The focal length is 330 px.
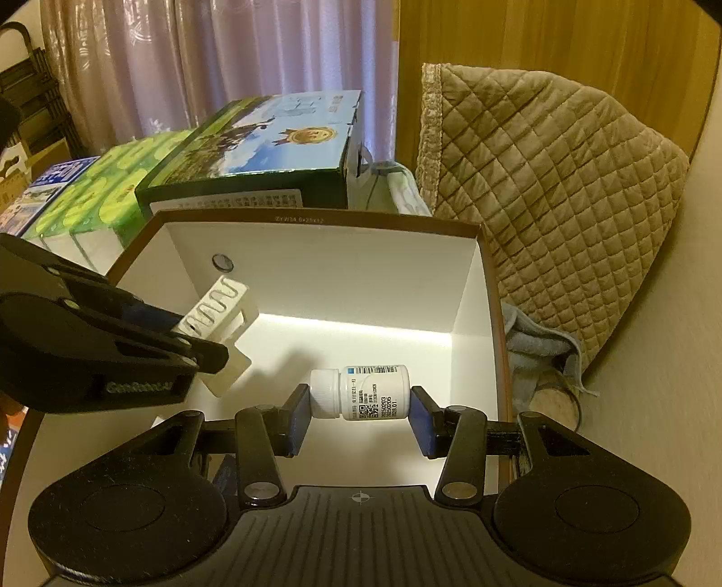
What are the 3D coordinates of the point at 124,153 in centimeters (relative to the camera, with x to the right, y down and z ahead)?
(-37.9, -25.6, 40.2)

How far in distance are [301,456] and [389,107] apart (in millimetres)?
1235

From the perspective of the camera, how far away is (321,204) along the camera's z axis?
25.9 centimetres

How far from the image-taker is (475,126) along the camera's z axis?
13.32 inches

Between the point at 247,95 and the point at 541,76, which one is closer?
the point at 541,76

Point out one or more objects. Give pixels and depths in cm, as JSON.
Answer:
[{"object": "box floor", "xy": [361, 343], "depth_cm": 28.5}, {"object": "small white pill bottle", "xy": [361, 392], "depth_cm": 12.8}, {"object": "quilted tan cover", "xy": [555, 190], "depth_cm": 36.9}]

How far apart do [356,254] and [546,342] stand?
414 millimetres

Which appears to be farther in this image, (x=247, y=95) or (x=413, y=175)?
(x=247, y=95)

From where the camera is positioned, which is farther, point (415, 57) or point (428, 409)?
point (415, 57)

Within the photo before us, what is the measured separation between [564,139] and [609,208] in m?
0.123

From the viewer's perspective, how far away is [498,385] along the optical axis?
5.55 inches

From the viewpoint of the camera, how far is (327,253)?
9.35 inches

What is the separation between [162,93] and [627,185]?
1.649 meters

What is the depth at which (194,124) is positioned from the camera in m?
1.135

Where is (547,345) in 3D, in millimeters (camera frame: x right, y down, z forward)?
(308, 53, 496)

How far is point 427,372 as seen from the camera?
26.6cm

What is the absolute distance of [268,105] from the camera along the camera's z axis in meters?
0.365

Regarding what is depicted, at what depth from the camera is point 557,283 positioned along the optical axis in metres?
0.462
